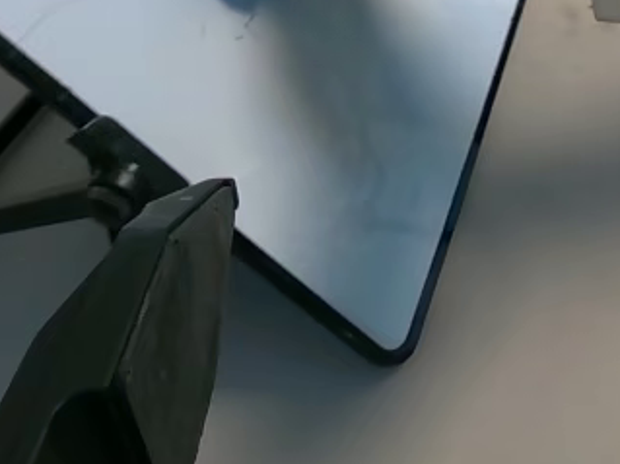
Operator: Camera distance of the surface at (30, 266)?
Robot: Approximately 15.1 cm
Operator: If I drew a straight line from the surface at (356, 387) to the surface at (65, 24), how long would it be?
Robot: Approximately 7.6 cm
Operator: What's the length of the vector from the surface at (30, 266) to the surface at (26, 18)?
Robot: Approximately 6.1 cm
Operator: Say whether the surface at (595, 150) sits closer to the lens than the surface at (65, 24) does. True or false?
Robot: False
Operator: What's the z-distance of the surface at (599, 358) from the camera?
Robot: Approximately 13.9 cm
